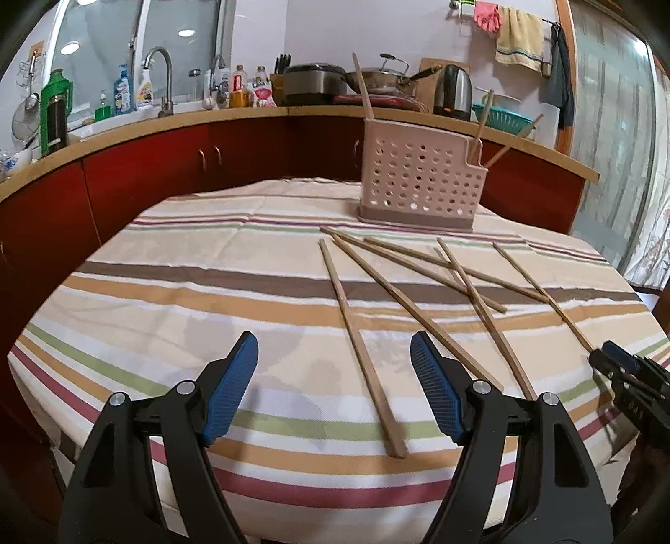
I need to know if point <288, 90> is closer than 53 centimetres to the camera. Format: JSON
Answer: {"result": false}
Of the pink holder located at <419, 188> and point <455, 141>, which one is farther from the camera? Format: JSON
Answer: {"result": "pink holder located at <419, 188>"}
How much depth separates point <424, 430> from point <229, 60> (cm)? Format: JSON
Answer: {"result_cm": 89.4}
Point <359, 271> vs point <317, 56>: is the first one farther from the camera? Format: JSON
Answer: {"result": false}
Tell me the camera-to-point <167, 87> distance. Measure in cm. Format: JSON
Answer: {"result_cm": 73.9}
